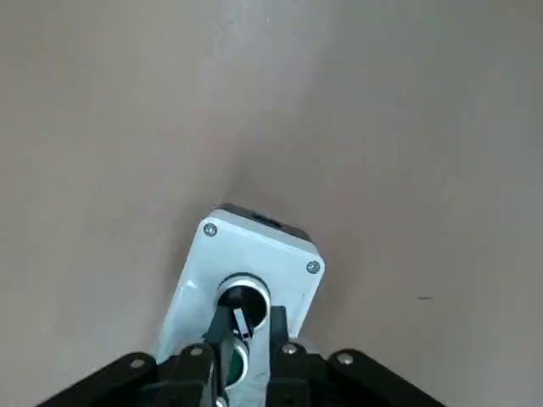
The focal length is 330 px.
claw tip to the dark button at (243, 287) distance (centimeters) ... 1.7
